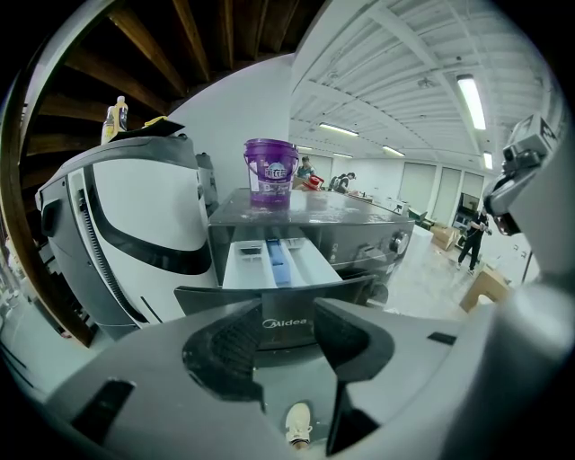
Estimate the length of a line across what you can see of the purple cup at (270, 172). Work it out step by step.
Real size ≈ 14.1 cm
Edges: (248, 171), (293, 175)
Size in the image = √((293 − 248)² + (175 − 171)²) = 45 px
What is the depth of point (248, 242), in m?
0.251
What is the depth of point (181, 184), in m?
0.374
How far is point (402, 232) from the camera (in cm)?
35.0
